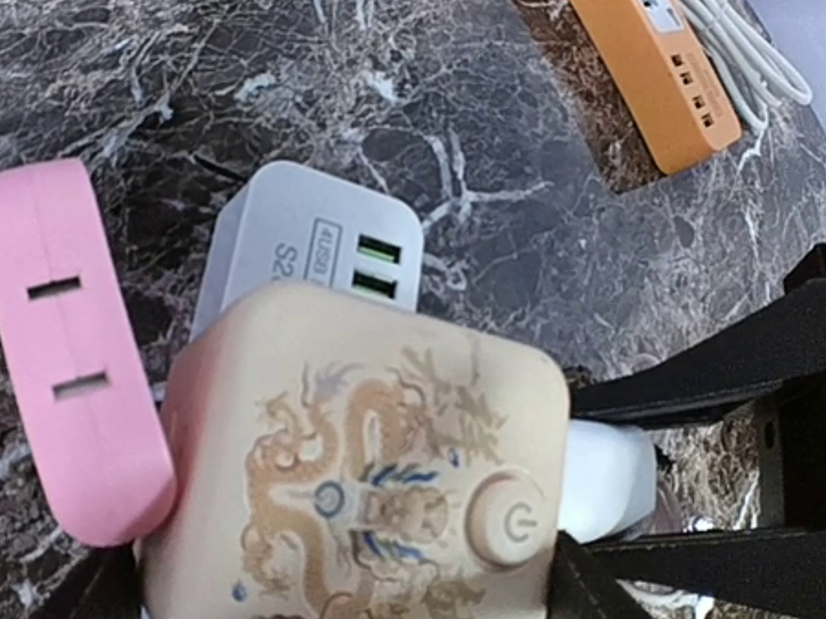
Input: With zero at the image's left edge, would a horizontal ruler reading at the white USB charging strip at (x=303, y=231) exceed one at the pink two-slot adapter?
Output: yes
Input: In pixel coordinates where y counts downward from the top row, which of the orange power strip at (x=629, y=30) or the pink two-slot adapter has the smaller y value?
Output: the orange power strip
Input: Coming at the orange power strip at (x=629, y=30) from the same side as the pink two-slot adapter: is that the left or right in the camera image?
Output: left
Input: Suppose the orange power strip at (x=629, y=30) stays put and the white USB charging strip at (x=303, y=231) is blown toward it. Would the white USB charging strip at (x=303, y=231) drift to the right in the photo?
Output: yes
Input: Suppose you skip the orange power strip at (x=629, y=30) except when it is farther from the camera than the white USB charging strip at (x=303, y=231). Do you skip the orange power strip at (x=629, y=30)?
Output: no
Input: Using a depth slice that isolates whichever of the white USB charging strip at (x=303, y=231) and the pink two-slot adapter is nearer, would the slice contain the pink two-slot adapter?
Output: yes
